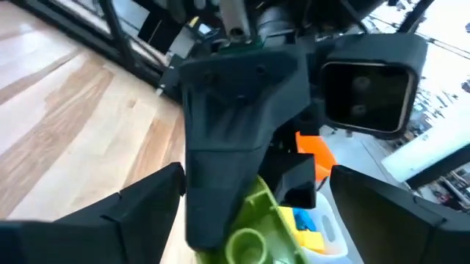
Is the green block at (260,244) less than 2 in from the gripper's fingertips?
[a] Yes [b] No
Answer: a
